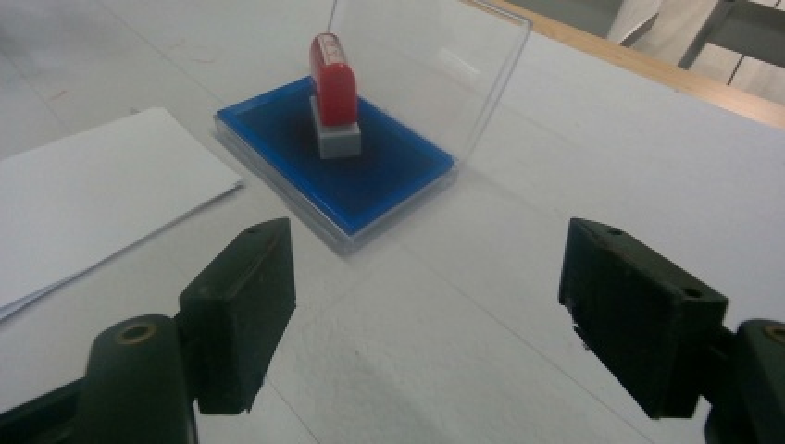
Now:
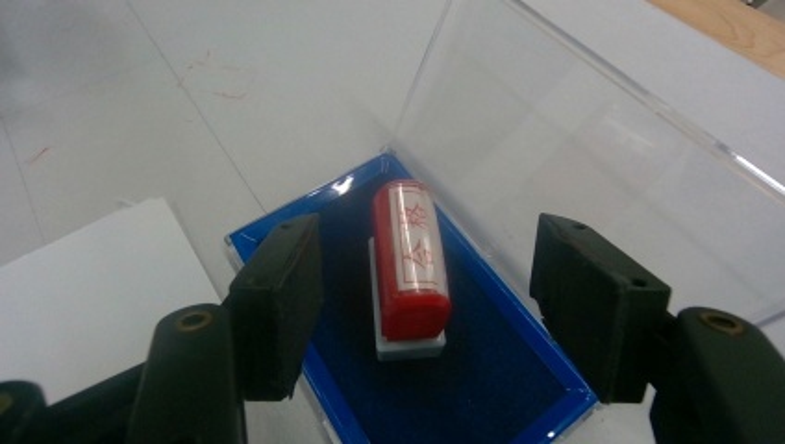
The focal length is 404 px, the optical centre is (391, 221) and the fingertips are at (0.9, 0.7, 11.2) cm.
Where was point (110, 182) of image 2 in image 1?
[118, 104]
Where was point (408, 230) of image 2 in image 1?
[329, 48]
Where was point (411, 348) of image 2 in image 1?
[340, 136]
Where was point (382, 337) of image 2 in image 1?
[321, 127]
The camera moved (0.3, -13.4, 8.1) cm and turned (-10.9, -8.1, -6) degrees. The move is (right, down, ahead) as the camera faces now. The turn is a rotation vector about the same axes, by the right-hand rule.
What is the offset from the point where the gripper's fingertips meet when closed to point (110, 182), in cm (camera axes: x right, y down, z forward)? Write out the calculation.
Same point in image 1: (118, 104)
Lens distortion: small
Corrected for the turn = (118, 104) rotated by (10.9, 8.1, 6) degrees = (194, 3)
Parallax in y = 3 − 182 = -179 px
Pixels from centre = 3 − 221 = -218 px
Depth = (focal length × move down − pixels from centre × move ahead) ÷ parallax = (404 × (-13.4) − (-218) × 8.1) ÷ (-179) = (-5413.6 − (-1765.8)) ÷ (-179) = -3647.8 ÷ (-179) = 20.4 cm
Right of the camera ≈ -14.4 cm
Down from the camera ≈ -2.0 cm
Offset = (right, down, depth) − fingertips = (-14.4, -2.0, 20.4) − (0.9, 0.7, 11.2) = (-15.3, -2.7, 9.2) cm
Would closing now pinch that exact spot? no
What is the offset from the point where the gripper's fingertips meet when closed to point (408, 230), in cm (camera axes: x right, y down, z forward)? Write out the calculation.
Same point in image 1: (329, 48)
Lens distortion: small
Corrected for the turn = (329, 48) rotated by (10.9, 8.1, 6) degrees = (408, -53)
Parallax in y = -53 − 230 = -283 px
Pixels from centre = -53 − 221 = -274 px
Depth = (focal length × move down − pixels from centre × move ahead) ÷ parallax = (404 × (-13.4) − (-274) × 8.1) ÷ (-283) = (-5413.6 − (-2219.4)) ÷ (-283) = -3194.2 ÷ (-283) = 11.3 cm
Right of the camera = (x − centre x) × depth ÷ focal length = (408 − 391) × 11.3 ÷ 404 = 0.5 cm
Down from the camera = (y − centre y) × depth ÷ focal length = (230 − 221) × 11.3 ÷ 404 = 0.3 cm
Offset = (right, down, depth) − fingertips = (0.5, 0.3, 11.3) − (0.9, 0.7, 11.2) = (-0.4, -0.4, 0.1) cm
Would closing now pinch that exact spot? yes
